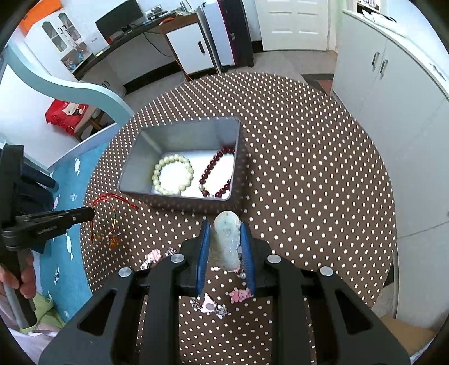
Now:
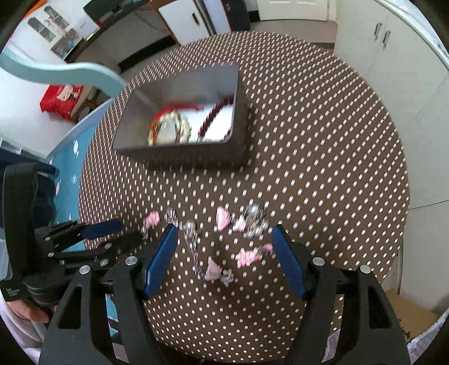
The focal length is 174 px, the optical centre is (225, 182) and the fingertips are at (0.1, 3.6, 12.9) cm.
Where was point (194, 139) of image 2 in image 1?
[196, 187]
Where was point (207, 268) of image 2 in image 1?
[204, 302]
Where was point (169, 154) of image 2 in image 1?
[171, 201]
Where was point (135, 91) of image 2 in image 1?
[141, 132]
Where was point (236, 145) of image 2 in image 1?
[234, 198]
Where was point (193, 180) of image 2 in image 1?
[193, 223]
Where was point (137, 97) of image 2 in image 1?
[143, 139]
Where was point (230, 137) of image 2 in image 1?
[229, 195]
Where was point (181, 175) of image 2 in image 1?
[182, 218]
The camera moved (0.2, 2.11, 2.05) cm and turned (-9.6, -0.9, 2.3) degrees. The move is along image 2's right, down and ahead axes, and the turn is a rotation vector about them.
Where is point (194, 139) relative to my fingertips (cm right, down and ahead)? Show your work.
Same point in image 1: (196, 187)
Lens distortion: small
With the camera's turn undone = (196, 187) rotated by (9.6, 0.9, -2.3) degrees = (198, 159)
Disparity in y = 159 - 139 = 20 px
Pixels from centre = 159 - 182 = -23 px
Depth = (focal length * move down - pixels from centre * move ahead) / disparity = (174 * 2.11 - (-23) * 2.05) / 20 = (367.14 - (-47.15)) / 20 = 414.29 / 20 = 20.7 cm
Right of the camera = (x - centre x) * depth / focal length = (194 - 225) * 20.7 / 174 = -3.7 cm
Down from the camera = (y - centre y) * depth / focal length = (139 - 182) * 20.7 / 174 = -5.1 cm
Offset = (right, down, depth) - fingertips = (-3.7, -5.1, 20.7) - (0.1, 3.6, 12.9) = (-3.8, -8.7, 7.8) cm
Would closing now pinch that exact spot? no
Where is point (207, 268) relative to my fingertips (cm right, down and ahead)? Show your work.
Same point in image 1: (204, 302)
Lens distortion: too large to triangulate
Estimated depth ~ 17.7 cm
Right of the camera ~ -1.9 cm
Down from the camera ~ 9.7 cm
Offset = (right, down, depth) - fingertips = (-1.9, 9.7, 17.7) - (0.1, 3.6, 12.9) = (-2.0, 6.1, 4.8) cm
Would closing now pinch that exact spot? no
